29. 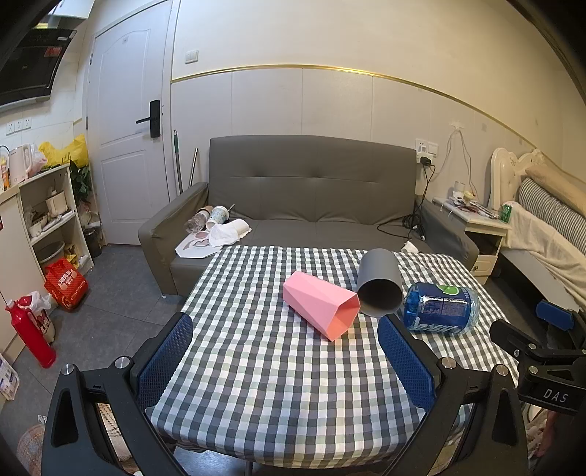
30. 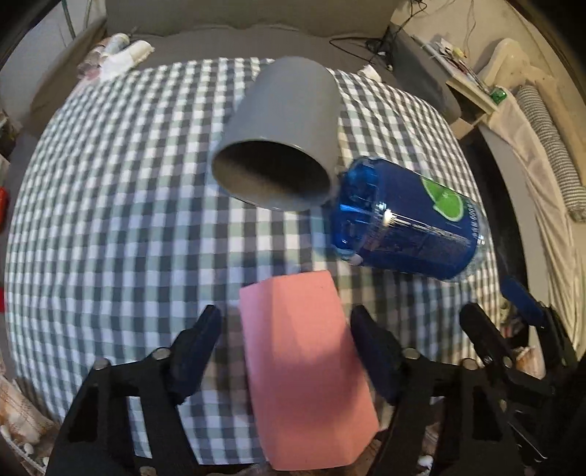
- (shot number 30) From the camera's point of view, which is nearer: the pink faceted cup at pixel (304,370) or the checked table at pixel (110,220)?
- The pink faceted cup.
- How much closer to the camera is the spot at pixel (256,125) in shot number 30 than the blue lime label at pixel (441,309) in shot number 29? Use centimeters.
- 14.6cm.
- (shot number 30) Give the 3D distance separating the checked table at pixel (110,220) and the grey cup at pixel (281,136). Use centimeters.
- 13.8cm.
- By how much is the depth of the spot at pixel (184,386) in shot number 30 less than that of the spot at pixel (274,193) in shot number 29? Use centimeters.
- 109.6cm.
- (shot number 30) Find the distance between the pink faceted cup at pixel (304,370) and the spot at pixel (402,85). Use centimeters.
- 94.9cm.
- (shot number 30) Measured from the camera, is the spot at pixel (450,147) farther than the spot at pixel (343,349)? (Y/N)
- Y.
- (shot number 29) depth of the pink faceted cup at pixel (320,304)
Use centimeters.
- 26.3cm.
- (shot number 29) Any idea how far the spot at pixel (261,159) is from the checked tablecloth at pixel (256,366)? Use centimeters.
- 107.5cm.
